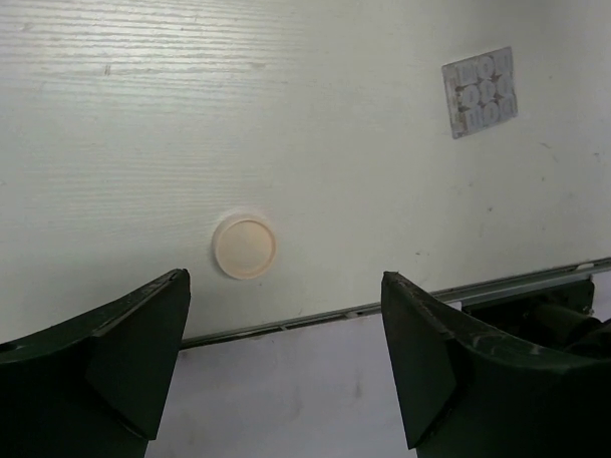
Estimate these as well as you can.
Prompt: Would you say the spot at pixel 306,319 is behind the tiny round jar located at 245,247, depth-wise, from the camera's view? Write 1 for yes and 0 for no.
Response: 1

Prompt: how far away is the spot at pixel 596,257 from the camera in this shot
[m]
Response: Around 0.487 meters.

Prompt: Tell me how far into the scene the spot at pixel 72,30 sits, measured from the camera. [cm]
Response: 24.6 centimeters from the camera.

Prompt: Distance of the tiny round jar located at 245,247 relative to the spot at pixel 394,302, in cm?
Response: I get 19.2 centimeters.

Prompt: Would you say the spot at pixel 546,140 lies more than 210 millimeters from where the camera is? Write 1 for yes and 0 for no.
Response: 1

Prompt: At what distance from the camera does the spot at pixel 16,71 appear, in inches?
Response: It's 9.4 inches away.

